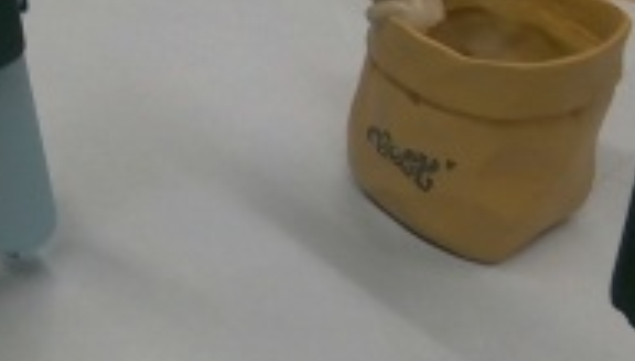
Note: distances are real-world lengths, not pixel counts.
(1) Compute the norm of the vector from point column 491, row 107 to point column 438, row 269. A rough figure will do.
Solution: 6 centimetres
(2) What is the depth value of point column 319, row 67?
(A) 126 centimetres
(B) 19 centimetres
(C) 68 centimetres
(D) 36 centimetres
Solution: (D) 36 centimetres
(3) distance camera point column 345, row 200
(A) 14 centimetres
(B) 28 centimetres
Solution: (B) 28 centimetres
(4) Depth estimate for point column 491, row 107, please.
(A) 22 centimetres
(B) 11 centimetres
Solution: (A) 22 centimetres
